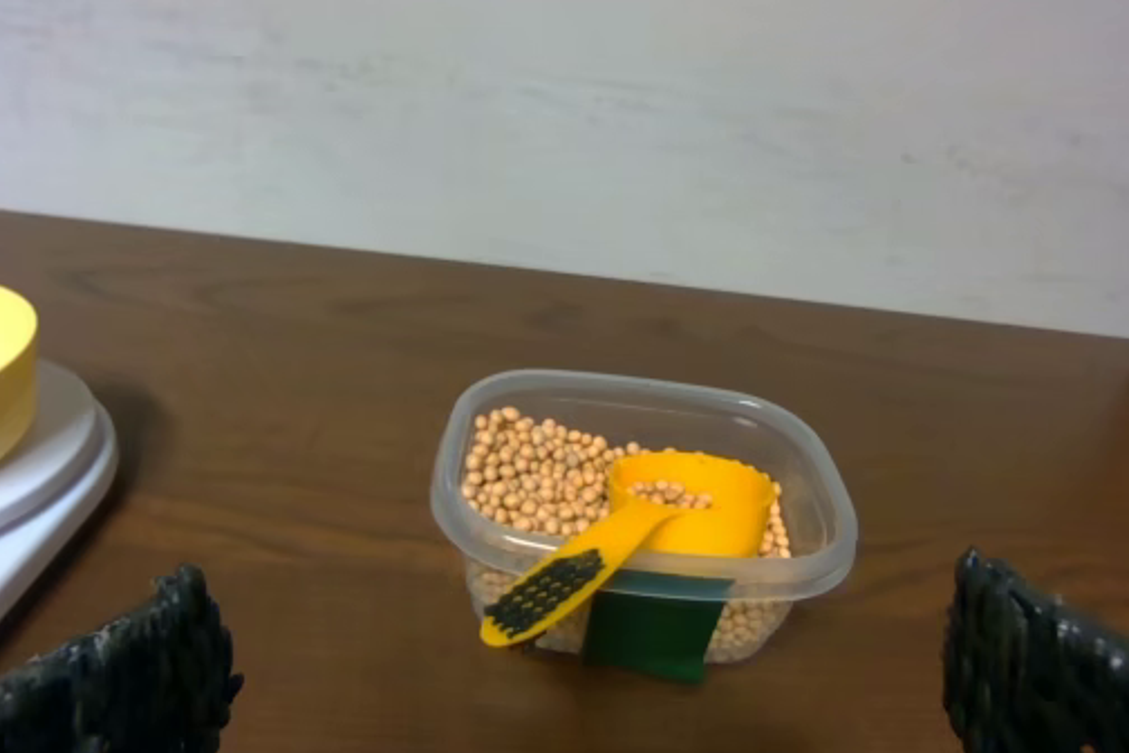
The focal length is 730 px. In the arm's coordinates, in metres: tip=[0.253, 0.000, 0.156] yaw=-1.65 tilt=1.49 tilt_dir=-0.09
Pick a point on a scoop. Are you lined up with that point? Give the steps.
Scoop: pixel (695, 532)
Going straight down, the gripper lands: below the image
Gap right in the image ~ 0.054 m
Gap up in the image ~ 0.139 m
Image right, in the arm's axes = (cos(yaw), sin(yaw)) = (cos(-1.65), sin(-1.65)) = (-0.079, -0.997)
Image up, in the arm's axes = (-sin(yaw), cos(yaw)) = (0.997, -0.079)
Move = gap right * image right + gap up * image up = 0.054 * (-0.079, -0.997) + 0.139 * (0.997, -0.079) = (0.134, -0.065) m
Goal = tip + move = (0.253, 0.000) + (0.134, -0.065) = (0.387, -0.065) m
Distance to move = sqrt(0.134**2 + (-0.065)**2) = 0.149 m
Lined up (within 0.02 m)? 0.149 >= 0.02, so no
